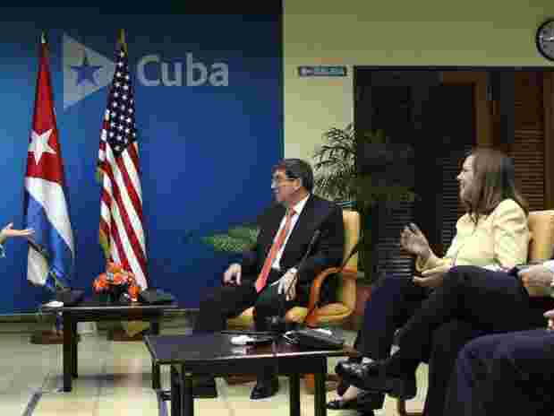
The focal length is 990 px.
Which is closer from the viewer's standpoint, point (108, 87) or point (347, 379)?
point (347, 379)

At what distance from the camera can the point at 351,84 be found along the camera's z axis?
789 cm

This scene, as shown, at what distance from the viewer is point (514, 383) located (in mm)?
2657

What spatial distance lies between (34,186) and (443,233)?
322 cm

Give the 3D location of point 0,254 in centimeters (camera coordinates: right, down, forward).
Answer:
(-145, 24, 521)

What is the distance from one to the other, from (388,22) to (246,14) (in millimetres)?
1148

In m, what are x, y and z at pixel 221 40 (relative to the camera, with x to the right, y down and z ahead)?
(-0.43, -1.31, 7.77)

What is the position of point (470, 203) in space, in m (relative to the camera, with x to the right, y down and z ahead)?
(0.81, -0.02, 4.13)

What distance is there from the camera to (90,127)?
761 centimetres

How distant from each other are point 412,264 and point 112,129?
2618 millimetres

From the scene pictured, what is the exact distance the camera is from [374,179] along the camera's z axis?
771 cm

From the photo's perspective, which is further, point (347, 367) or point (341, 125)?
point (341, 125)

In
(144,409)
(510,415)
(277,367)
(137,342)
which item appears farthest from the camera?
(137,342)

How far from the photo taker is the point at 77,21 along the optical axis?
762 centimetres

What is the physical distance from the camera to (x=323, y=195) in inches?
299

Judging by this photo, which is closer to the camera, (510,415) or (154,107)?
(510,415)

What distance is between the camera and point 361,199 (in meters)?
7.24

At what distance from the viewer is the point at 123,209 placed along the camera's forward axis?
7.21 meters

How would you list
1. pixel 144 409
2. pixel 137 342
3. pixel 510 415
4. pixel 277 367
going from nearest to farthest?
pixel 510 415 → pixel 277 367 → pixel 144 409 → pixel 137 342

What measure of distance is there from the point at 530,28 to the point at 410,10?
39.5 inches

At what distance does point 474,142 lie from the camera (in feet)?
26.5

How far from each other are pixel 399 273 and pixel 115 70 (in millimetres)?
2743

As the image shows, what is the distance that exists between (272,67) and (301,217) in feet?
9.52
